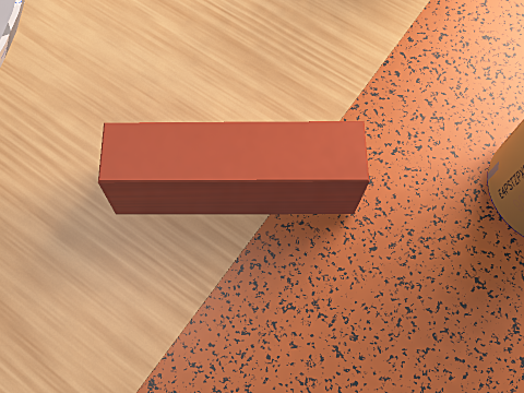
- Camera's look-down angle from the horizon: 68°
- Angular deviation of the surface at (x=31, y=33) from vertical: 90°
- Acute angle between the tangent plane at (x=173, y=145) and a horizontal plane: 0°
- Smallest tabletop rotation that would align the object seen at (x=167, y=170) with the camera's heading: 85°
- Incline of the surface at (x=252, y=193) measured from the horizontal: 90°
